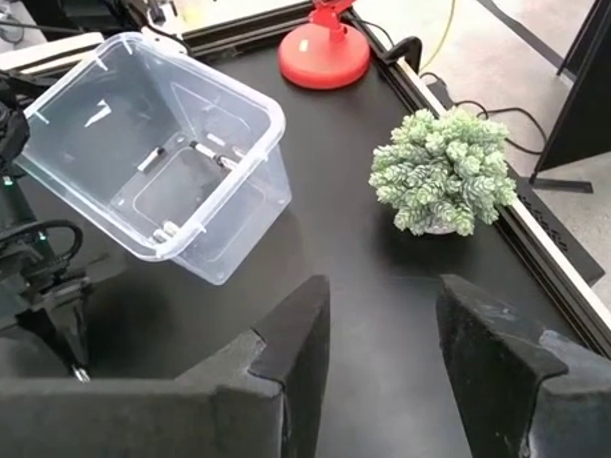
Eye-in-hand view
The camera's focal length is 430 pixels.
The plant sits 420 mm from the camera.
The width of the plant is 138 mm.
